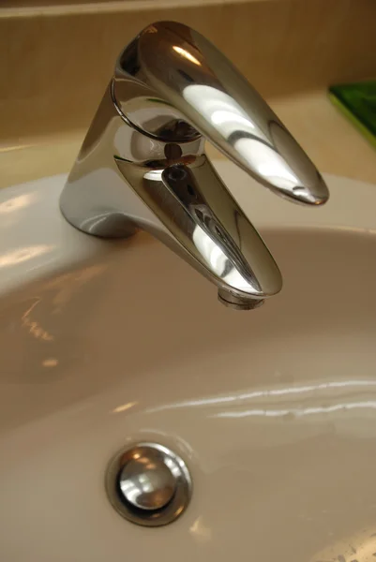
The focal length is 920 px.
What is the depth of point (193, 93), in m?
0.449
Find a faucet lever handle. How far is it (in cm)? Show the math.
Position in the image: (218, 108)
Edges: (138, 36), (325, 199)
Span in pixels = √((325 - 138)² + (199 - 36)²) = 248 px
True span ≈ 12.0 cm
Distance from the camera = focal length × true span / span in pixels = 920 × 12.0 / 248 = 44.5 cm
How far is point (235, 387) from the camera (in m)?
0.670
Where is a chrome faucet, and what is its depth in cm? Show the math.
Position in the image: (178, 168)
Edges: (125, 50), (263, 300)
Span in pixels = √((263 - 125)² + (300 - 50)²) = 286 px
True span ≈ 15.4 cm
Distance from the camera = focal length × true span / span in pixels = 920 × 15.4 / 286 = 49.5 cm
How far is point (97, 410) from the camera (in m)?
0.634
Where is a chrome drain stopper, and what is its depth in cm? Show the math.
Position in the image: (148, 484)
Edges: (111, 462), (186, 507)
Span in pixels = √((186 - 111)² + (507 - 462)²) = 87 px
True span ≈ 5.8 cm
Distance from the camera = focal length × true span / span in pixels = 920 × 5.8 / 87 = 61.3 cm
